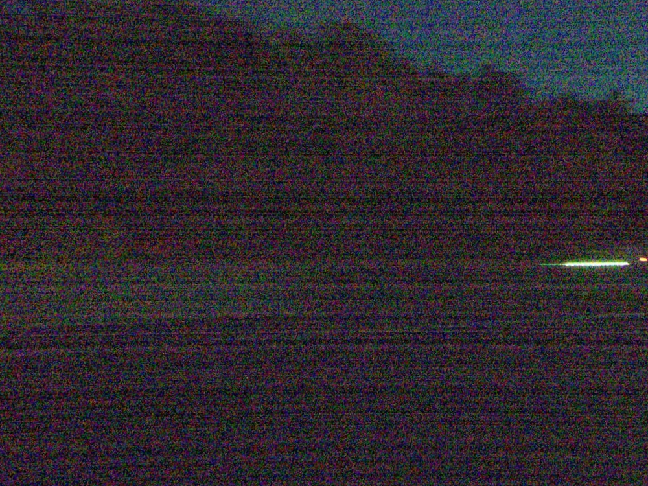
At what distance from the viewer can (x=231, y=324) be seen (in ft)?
34.5

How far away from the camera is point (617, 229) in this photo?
43482mm

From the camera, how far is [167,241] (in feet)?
105

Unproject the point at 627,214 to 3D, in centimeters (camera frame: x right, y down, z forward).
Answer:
(2284, -210, 4530)

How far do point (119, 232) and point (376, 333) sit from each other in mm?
24417

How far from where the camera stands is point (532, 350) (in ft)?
26.4

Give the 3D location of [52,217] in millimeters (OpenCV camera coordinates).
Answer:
(-12955, -1208, 33292)

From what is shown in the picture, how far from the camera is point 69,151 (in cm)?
3001

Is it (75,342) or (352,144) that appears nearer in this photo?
(75,342)

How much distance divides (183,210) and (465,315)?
24.0 meters

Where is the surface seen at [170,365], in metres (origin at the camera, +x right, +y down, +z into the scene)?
(-1.65, 1.29, 7.34)

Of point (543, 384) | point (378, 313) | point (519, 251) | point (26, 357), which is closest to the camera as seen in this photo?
point (543, 384)

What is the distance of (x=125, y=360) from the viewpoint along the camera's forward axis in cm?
766

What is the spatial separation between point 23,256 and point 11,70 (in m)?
11.1

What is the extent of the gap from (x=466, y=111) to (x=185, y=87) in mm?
19706

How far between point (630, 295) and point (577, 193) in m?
29.9

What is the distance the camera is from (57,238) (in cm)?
3062

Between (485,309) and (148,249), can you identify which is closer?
(485,309)

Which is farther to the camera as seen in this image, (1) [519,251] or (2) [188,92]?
(1) [519,251]

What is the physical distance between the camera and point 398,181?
3733cm

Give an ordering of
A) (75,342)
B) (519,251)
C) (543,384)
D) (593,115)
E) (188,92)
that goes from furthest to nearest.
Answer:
(593,115) > (519,251) > (188,92) > (75,342) > (543,384)

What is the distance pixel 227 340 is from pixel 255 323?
1.70m

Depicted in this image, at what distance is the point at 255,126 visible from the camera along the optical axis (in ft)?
115
